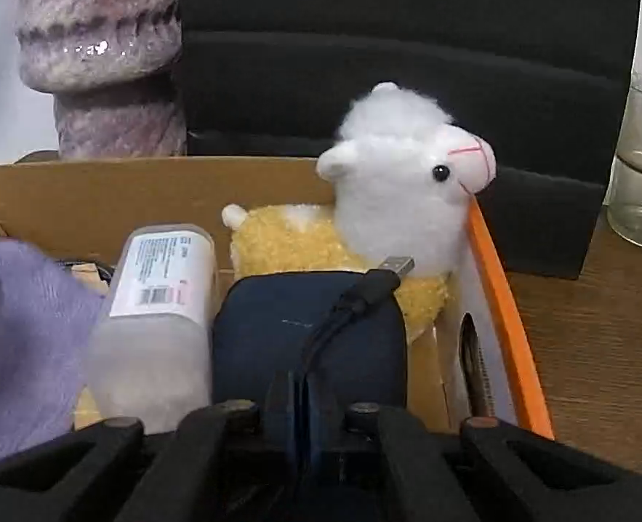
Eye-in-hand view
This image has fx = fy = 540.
Which has the larger depth value, the spot at pixel (x=467, y=191) or the spot at pixel (x=537, y=72)? Answer in a sentence.
Of the spot at pixel (x=467, y=191) and the spot at pixel (x=537, y=72), the camera is farther from the spot at pixel (x=537, y=72).
Which of these two is further from the camera: the spot at pixel (x=382, y=267), the spot at pixel (x=62, y=26)? Answer in a sentence.
In this photo, of the spot at pixel (x=382, y=267) and the spot at pixel (x=62, y=26), the more distant one is the spot at pixel (x=62, y=26).
Which one is closer up, the spot at pixel (x=137, y=412) or the spot at pixel (x=78, y=43)? Answer in a sentence.
Comparing the spot at pixel (x=137, y=412) with the spot at pixel (x=78, y=43), the nearer to the camera is the spot at pixel (x=137, y=412).
Is it more than 0.1 m from the camera to the spot at pixel (x=617, y=332)? Write 1 for yes and 0 for no.
1
